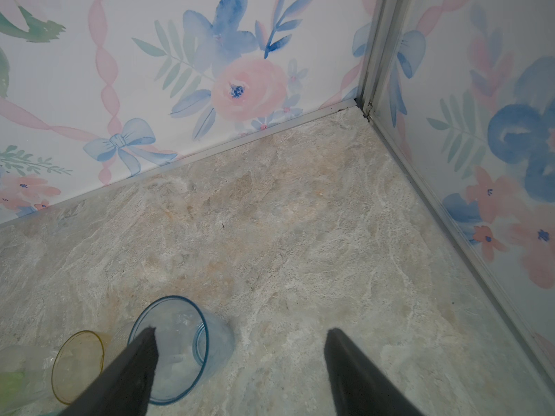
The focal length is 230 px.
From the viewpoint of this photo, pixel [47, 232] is 0.45 m away.
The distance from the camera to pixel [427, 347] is 0.32 m.
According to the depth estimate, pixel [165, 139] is 0.46 m from the camera.
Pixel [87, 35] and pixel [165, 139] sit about 0.19 m from each other.
